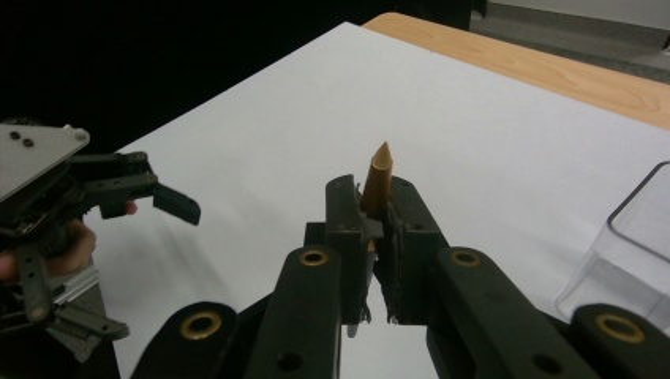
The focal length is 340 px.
Q1. Is it the point at <617, 333> or the point at <267, 196> that's closer to the camera?
(A) the point at <267, 196>
(B) the point at <617, 333>
A1. B

Q2. Which is at a greater distance from the camera, the point at <508, 195> or the point at <634, 59>?
(A) the point at <634, 59>
(B) the point at <508, 195>
A2. A

Q3. So how far away from us is the point at <455, 153> in this picture?
(A) 55 cm
(B) 35 cm
A3. B

Q4. Please determine how far apart the point at <631, 117> and the point at <508, 195> are.
(A) 35 cm
(B) 18 cm
A4. B

Q5. Is the point at <225, 223> less than 50 cm out from the lens?
(A) No
(B) Yes
A5. B

